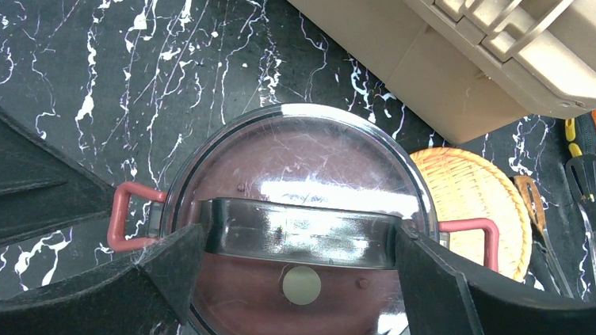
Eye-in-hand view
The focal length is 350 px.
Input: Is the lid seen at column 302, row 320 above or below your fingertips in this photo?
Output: below
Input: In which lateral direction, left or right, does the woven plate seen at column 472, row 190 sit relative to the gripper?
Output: right
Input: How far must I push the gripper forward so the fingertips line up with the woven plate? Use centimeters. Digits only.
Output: 15.5
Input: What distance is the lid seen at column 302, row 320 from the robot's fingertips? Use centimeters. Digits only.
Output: 6.3
